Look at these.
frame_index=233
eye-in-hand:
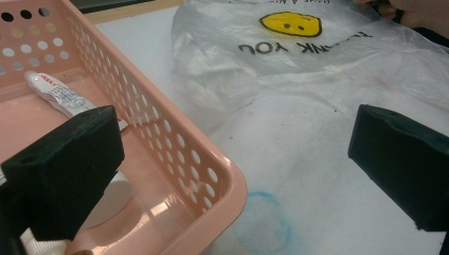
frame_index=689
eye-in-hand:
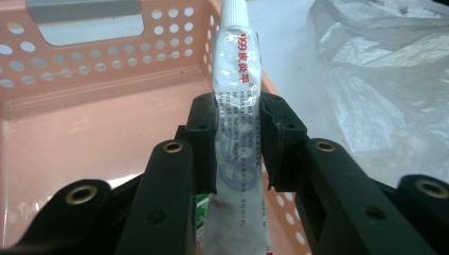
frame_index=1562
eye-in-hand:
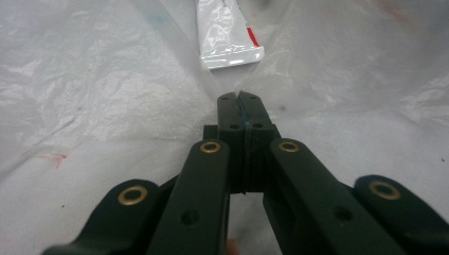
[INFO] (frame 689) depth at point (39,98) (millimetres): 216
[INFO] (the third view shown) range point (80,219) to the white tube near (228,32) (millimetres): 110
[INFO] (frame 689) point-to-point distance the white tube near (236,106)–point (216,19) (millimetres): 144
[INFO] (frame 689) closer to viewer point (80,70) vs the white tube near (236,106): white tube near (236,106)
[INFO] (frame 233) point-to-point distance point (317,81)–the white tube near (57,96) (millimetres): 304
